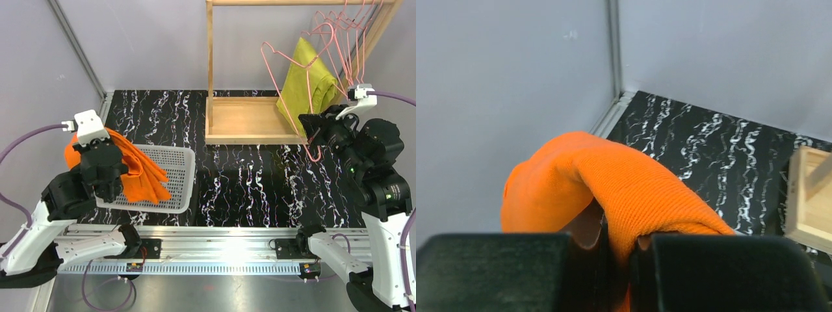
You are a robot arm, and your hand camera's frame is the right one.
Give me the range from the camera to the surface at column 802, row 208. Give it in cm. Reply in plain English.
Relative to the camera, the surface at column 802, row 208 sits at a depth of 52.0 centimetres.
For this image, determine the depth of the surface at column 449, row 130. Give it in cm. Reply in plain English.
The distance from the camera to the surface at column 449, row 130 is 36.6 centimetres.
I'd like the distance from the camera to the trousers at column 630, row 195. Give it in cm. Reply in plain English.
The distance from the camera to the trousers at column 630, row 195 is 8.1 centimetres.
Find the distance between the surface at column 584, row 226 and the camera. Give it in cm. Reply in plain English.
Looking through the camera, the surface at column 584, row 226 is about 8.3 centimetres away.
